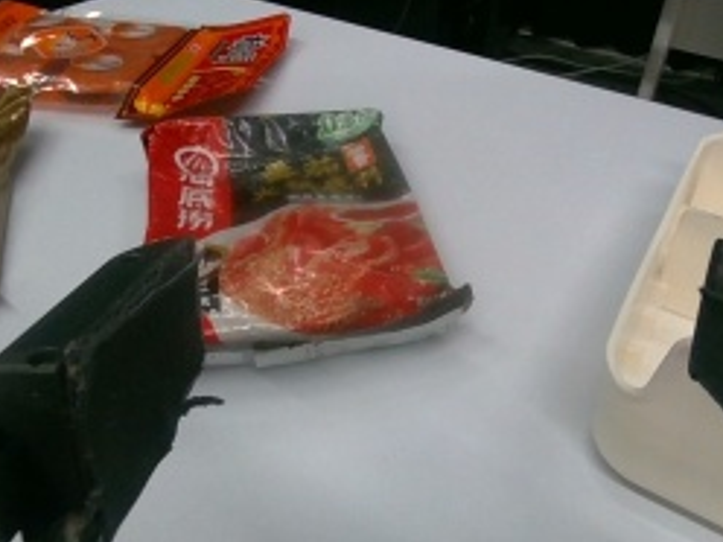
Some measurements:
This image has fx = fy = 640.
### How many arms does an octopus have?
An octopus has eight arms.

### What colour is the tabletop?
The tabletop is white.

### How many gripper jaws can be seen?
Two gripper jaws can be seen, one at each side.

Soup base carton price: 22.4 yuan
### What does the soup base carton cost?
The soup base carton costs 22.4 yuan.

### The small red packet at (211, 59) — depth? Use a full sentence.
From where the picture was taken, the small red packet at (211, 59) is about 52.0cm away.

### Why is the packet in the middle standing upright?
It isn't; it's lying flat.

